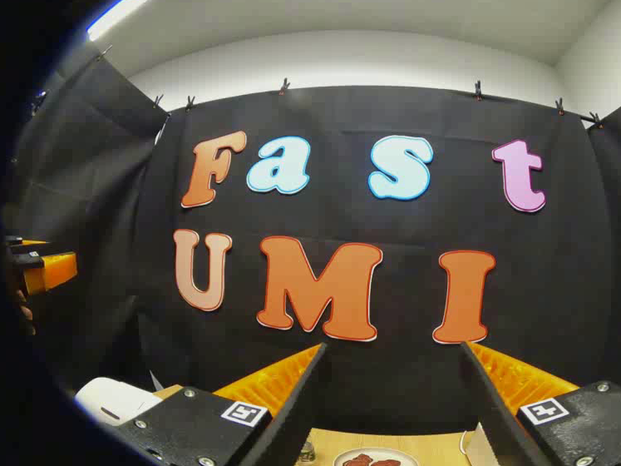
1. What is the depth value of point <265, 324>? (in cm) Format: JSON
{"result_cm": 77.2}
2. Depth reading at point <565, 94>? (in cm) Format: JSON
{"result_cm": 108.6}
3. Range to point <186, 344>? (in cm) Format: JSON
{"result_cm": 90.1}
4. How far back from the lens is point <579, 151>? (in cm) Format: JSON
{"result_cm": 54.3}
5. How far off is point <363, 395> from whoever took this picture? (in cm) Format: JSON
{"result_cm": 63.7}
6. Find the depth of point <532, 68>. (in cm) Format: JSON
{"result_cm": 120.3}
